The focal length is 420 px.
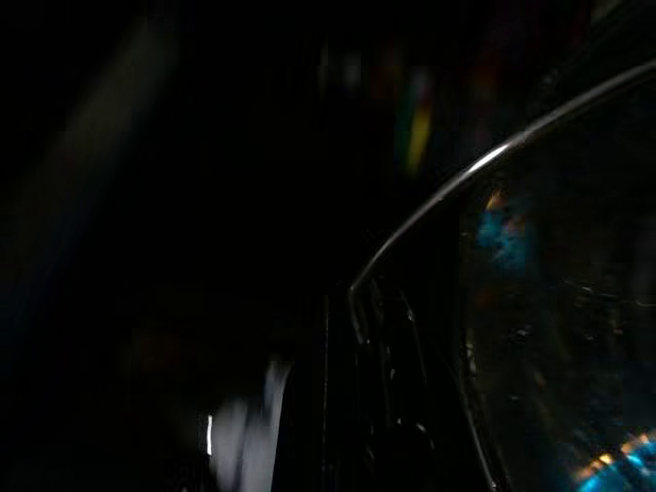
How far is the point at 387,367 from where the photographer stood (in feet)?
0.251

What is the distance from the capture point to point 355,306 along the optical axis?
0.092m

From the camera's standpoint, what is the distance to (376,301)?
0.296 feet

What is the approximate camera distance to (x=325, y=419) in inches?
2.69

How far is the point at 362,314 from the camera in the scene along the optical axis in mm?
90

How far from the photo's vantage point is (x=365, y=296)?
93 millimetres
